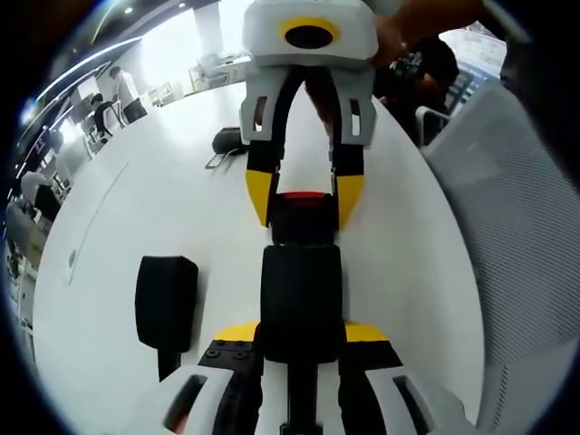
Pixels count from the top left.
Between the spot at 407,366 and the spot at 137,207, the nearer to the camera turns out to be the spot at 407,366.
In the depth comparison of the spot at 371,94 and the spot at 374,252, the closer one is the spot at 371,94.
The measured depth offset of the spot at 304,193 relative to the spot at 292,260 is 0.04 metres.
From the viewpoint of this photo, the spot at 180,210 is 0.18 metres away.
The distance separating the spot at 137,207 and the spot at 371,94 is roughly 0.29 metres.
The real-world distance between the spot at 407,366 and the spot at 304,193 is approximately 0.16 metres.
